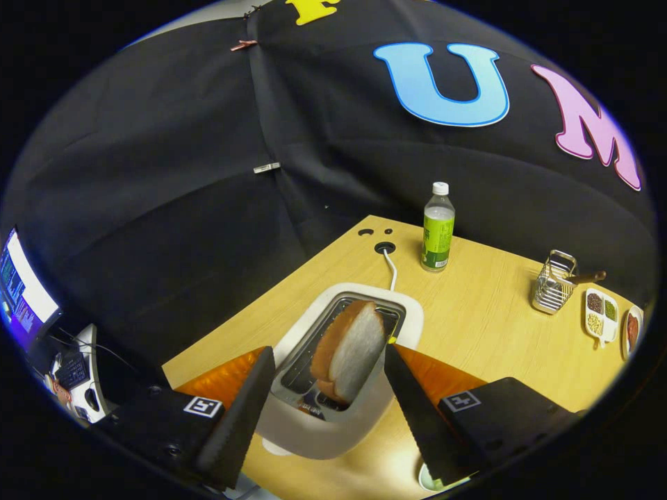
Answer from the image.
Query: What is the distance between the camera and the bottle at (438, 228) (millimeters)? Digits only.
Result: 436
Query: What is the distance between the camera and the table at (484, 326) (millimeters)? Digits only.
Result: 339
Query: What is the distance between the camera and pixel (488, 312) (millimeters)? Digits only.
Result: 362
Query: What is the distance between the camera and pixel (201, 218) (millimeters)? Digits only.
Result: 718
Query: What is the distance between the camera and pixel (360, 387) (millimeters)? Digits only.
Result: 156
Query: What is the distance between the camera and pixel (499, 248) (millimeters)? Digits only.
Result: 550
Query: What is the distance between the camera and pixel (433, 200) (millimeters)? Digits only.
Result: 425
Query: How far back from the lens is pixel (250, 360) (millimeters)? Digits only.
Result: 113
